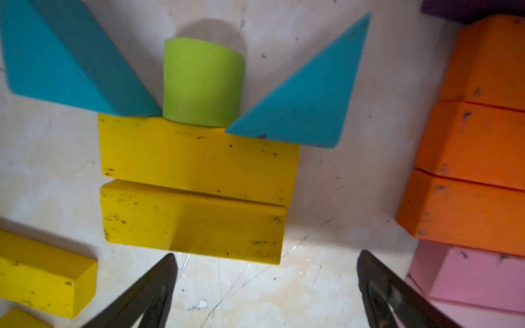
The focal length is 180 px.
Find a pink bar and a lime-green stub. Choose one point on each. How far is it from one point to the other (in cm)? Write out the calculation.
Pink bar: pixel (468, 280), depth: about 9.1 cm
Lime-green stub: pixel (203, 82), depth: about 7.5 cm
Offset in the image plane: about 15.3 cm
Depth offset = 9.1 - 7.5 = 1.6 cm
Total distance = sqrt(offset in the image plane^2 + depth offset^2) = sqrt(15.3^2 + 1.6^2) = 15.4 cm
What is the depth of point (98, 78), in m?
0.07
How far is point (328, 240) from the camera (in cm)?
10.6
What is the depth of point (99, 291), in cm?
12.1
